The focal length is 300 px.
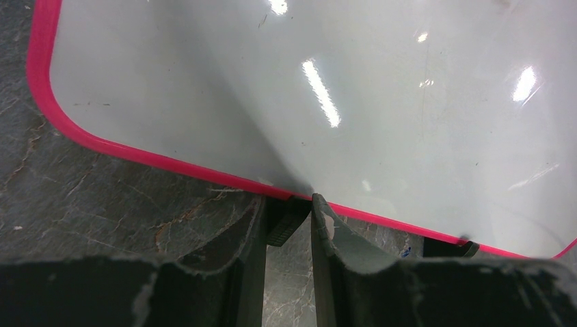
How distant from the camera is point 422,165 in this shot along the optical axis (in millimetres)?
187

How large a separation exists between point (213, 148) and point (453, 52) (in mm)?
157

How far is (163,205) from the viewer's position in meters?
0.142

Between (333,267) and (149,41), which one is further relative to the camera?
(149,41)

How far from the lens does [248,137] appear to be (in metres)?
0.143

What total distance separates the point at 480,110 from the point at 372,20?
103 mm

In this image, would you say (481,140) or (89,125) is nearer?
(89,125)

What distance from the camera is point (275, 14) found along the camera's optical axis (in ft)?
0.449

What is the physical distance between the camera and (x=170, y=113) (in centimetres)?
12.8

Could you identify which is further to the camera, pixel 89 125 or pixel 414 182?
pixel 414 182

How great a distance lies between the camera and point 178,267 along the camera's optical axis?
0.038 meters

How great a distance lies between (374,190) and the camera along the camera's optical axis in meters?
0.178

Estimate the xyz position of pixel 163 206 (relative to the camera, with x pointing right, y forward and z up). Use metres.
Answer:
(-0.060, 0.142, -0.021)

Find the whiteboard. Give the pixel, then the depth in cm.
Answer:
[340,88], 15.7 cm

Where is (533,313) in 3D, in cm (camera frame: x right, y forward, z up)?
(2.5, 3.0, -1.6)

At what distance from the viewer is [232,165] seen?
0.143m

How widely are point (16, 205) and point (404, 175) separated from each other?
19.1cm

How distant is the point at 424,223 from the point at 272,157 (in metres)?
0.122
